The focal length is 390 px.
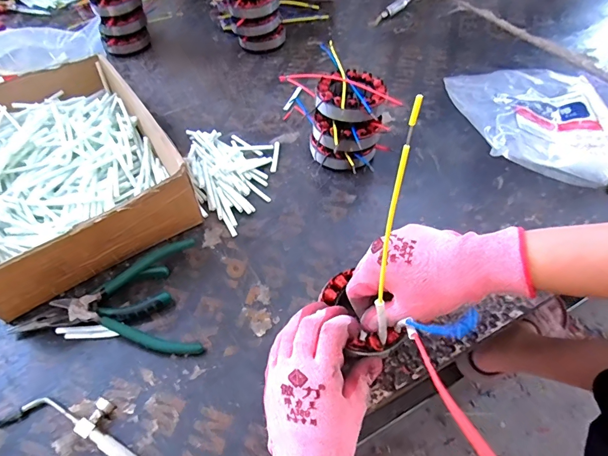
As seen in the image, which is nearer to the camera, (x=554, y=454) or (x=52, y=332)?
(x=52, y=332)

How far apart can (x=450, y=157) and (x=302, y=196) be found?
213 millimetres

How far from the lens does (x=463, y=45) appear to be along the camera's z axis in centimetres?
69.9

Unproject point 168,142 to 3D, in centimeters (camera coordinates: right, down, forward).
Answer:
(-15.3, -9.6, 43.3)

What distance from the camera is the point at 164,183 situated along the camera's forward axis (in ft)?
1.30

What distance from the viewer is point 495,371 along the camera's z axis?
2.312ft

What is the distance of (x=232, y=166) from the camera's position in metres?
0.51

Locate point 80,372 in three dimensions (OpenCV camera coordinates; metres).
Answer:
(-0.215, 0.139, 0.366)

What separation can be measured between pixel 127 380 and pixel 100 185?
0.786ft

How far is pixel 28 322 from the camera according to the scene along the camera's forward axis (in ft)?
1.26

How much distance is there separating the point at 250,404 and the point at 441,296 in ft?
0.62

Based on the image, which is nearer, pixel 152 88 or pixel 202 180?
pixel 202 180

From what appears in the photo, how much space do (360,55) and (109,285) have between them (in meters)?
0.57

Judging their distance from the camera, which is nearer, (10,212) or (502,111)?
(10,212)

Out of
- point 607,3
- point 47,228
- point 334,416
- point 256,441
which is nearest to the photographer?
point 334,416

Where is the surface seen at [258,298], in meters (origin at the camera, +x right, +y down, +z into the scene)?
(-0.048, 0.075, 0.411)

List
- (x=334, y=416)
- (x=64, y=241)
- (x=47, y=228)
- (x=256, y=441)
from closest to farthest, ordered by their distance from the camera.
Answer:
1. (x=334, y=416)
2. (x=256, y=441)
3. (x=64, y=241)
4. (x=47, y=228)

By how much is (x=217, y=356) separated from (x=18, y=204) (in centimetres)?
30.6

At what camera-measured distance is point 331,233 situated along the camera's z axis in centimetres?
45.8

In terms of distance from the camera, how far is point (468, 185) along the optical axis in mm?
506

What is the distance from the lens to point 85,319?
372 mm

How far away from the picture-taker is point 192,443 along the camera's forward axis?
0.33m

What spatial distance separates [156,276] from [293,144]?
26.5 cm
